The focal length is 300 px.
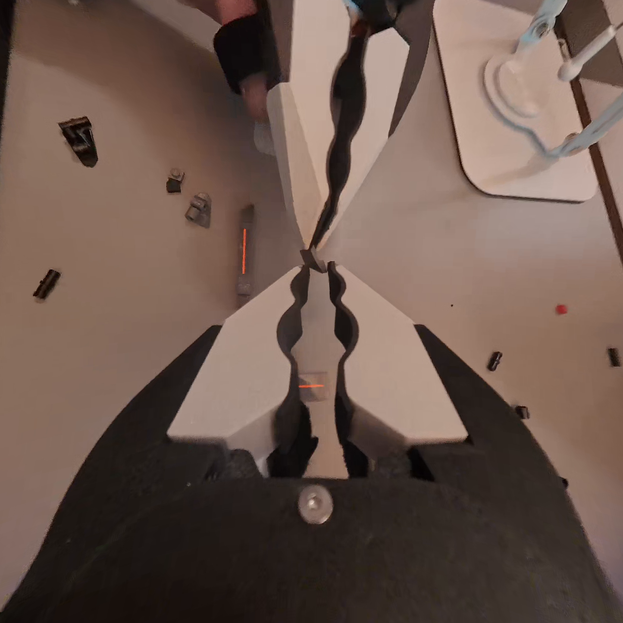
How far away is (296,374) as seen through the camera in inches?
3.12

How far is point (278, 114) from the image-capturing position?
4.48 inches

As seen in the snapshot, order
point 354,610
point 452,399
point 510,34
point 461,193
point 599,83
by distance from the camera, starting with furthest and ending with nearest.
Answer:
point 599,83 → point 510,34 → point 461,193 → point 452,399 → point 354,610

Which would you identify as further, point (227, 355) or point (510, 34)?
point (510, 34)

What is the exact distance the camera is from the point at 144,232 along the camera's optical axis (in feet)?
0.603

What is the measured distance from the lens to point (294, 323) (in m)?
0.105

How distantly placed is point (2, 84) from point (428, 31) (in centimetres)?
24.0

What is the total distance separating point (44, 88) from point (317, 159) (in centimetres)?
19.1

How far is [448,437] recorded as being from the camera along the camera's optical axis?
0.065 m

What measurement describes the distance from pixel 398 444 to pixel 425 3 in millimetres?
185

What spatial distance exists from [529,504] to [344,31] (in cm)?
15.7

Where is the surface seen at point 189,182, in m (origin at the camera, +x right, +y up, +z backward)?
(-0.080, 0.085, -0.195)

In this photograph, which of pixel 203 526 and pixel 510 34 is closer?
pixel 203 526

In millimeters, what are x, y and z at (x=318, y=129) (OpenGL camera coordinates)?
(3, 74, -117)

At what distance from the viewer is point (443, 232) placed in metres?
0.242

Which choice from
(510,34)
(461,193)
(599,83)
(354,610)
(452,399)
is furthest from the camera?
(599,83)

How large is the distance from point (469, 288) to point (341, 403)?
20.8cm

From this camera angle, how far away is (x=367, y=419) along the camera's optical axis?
0.227 feet

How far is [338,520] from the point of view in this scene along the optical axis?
0.163 ft

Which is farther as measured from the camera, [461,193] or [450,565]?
[461,193]

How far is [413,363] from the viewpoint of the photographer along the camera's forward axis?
8.2cm

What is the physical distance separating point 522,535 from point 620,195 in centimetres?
42.8

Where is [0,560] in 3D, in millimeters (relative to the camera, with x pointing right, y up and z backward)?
(-141, -112, -147)
